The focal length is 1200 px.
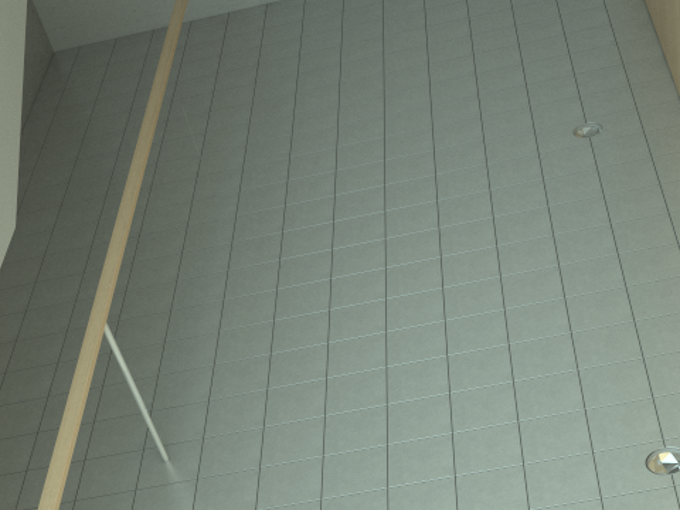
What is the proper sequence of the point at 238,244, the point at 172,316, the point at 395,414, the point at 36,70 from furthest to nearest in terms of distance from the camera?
the point at 36,70 > the point at 238,244 > the point at 172,316 > the point at 395,414

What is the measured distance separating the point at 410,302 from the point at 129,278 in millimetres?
1950

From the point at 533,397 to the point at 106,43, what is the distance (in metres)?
6.54

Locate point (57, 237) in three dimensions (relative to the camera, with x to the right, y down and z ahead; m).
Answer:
(-1.85, -0.07, 8.70)

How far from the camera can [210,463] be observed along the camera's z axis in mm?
6170

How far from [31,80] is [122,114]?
43.9 inches

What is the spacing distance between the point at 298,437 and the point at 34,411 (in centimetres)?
167

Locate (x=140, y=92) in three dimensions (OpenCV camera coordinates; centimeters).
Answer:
(-149, -112, 1039)

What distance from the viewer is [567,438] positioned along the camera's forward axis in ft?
18.6

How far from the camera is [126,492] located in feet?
20.1

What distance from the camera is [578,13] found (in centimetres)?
966

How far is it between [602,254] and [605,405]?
1326 mm

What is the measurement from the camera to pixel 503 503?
5383 millimetres

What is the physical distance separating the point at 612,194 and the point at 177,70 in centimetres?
433

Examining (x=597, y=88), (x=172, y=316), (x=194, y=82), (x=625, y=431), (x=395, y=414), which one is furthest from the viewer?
(x=194, y=82)

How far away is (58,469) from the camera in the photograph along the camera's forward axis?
16.1 ft

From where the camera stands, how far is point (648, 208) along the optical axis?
7213mm

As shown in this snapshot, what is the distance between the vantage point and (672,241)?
687 cm

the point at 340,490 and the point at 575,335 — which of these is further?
the point at 575,335

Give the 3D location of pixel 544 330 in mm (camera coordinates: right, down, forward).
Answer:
(1050, 357, 6452)

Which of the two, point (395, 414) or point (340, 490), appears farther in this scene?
point (395, 414)

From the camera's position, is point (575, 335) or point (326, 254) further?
point (326, 254)

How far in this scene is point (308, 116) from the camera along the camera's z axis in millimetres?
9308
